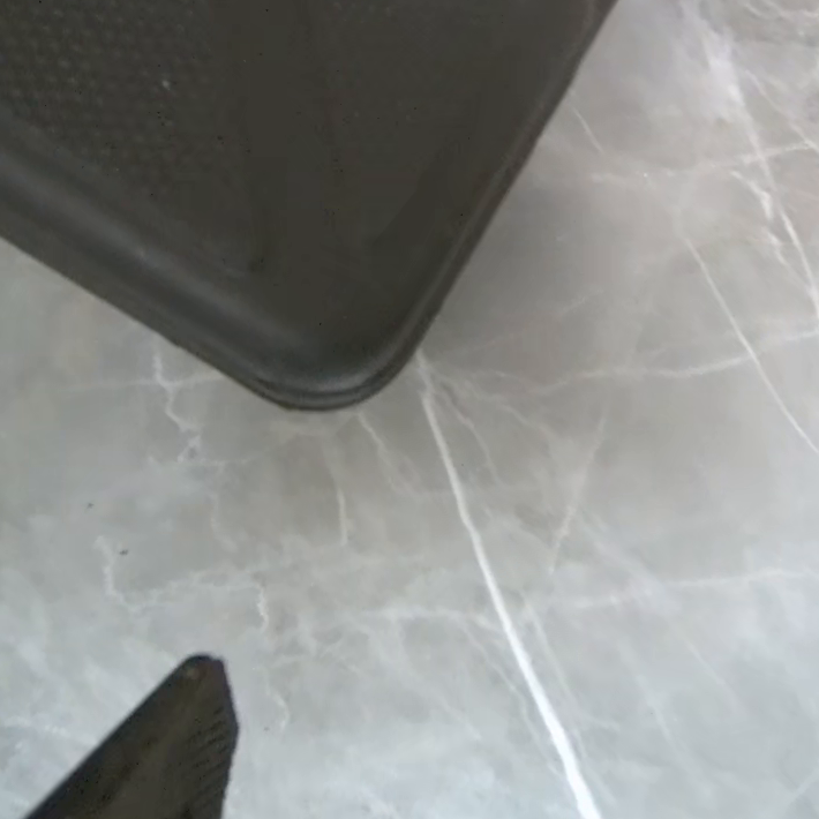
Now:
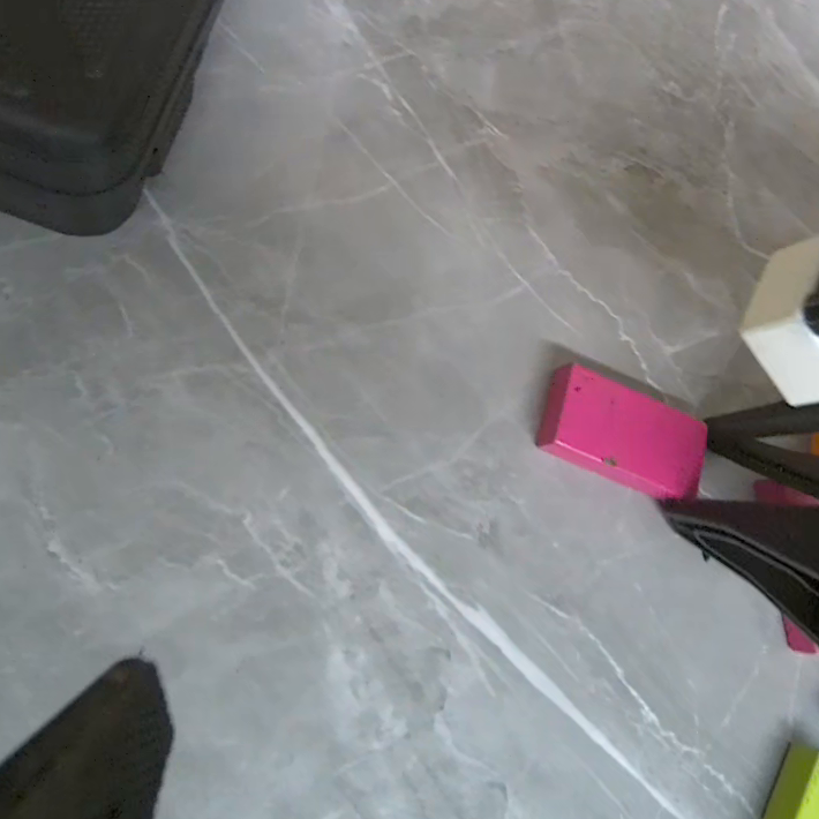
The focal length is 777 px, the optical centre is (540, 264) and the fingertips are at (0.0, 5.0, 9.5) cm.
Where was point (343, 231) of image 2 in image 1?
[665, 420]
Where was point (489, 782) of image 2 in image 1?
out of view
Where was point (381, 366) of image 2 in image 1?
[680, 651]
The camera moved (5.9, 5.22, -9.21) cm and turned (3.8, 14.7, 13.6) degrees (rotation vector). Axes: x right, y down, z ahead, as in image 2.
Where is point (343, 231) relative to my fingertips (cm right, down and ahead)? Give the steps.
In image 1: (665, 420)
Lens distortion: small
Corrected for the turn = (665, 420) rotated by (-3.8, -14.7, -13.6) degrees = (506, 461)
Parallax in y = 461 - 231 = 230 px
Pixels from centre = 461 - 264 = 197 px
Depth = (focal length * move down - pixels from centre * move ahead) / parallax = (777 * 5.22 - 197 * (-9.21)) / 230 = (4055.94 - (-1814.37)) / 230 = 5870.31 / 230 = 25.5 cm
Right of the camera = (x - centre x) * depth / focal length = (343 - 540) * 25.5 / 777 = -6.5 cm
Down from the camera = (y - centre y) * depth / focal length = (231 - 264) * 25.5 / 777 = -1.1 cm
Offset = (right, down, depth) - fingertips = (-6.5, -1.1, 25.5) - (0.0, 5.0, 9.5) = (-6.5, -6.1, 16.0) cm
Between the fingers? no
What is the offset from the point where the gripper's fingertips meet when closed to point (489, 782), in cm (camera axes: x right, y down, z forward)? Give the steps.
In image 1: out of view, so can't triangulate
Depth: about 23.5 cm
Right of the camera: about -1.5 cm
Down from the camera: about 14.7 cm
Offset = (right, down, depth) - fingertips = (-1.5, 14.7, 23.5) - (0.0, 5.0, 9.5) = (-1.5, 9.7, 14.0) cm
Between the fingers? no
